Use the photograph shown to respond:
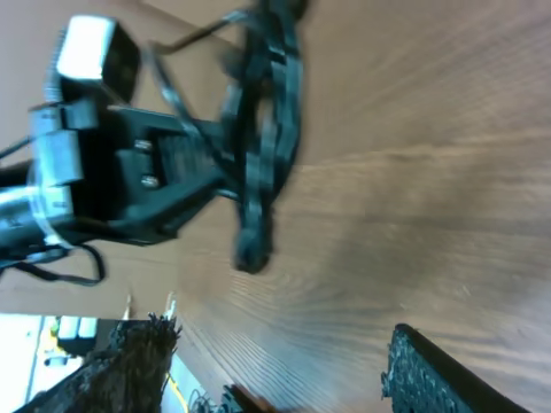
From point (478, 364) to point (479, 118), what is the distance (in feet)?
0.68

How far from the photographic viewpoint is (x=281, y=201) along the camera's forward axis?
58.8 cm

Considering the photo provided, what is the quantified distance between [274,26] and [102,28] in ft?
0.46

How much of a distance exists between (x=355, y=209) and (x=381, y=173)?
5.3 cm

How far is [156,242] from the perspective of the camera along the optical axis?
0.23m

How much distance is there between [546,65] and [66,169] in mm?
339

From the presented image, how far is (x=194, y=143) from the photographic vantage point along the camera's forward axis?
209 millimetres

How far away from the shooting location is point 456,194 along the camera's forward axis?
331mm

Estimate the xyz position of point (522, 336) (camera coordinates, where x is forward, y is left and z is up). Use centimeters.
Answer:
(26.6, -18.0, -9.5)

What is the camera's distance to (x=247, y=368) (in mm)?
594

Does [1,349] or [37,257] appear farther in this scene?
[1,349]

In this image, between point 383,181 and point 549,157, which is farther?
point 383,181

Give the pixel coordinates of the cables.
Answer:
(261,126)

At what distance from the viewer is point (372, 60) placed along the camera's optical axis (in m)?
0.46

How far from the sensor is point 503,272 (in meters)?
0.28

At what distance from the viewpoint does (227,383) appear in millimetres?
643

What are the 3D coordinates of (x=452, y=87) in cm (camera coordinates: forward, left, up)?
(35.2, -17.0, 11.4)

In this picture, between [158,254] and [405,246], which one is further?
[158,254]
